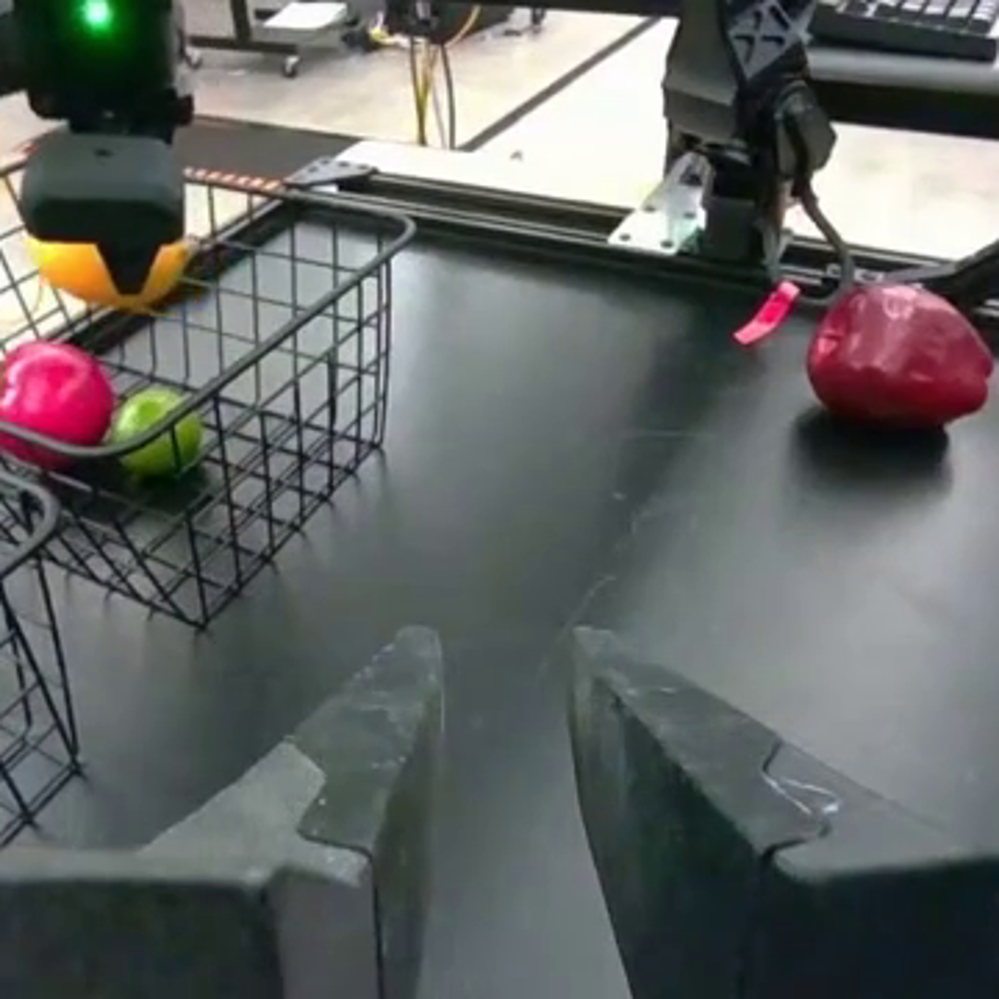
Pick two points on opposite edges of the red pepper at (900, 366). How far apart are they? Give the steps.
Physical size ≈ 7.2 cm
Edge pixels: (900, 287), (900, 425)
Apparent size = 425 − 287 = 138 px
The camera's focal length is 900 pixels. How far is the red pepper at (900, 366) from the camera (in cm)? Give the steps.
Depth = focal length × physical size / apparent size = 900 × 7.2 / 138 = 47.0 cm
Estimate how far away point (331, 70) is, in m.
4.04
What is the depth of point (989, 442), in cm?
47.8
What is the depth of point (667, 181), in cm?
65.6
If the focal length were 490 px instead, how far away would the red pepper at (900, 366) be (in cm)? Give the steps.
Depth = focal length × physical size / apparent size = 490 × 7.2 / 138 = 25.6 cm
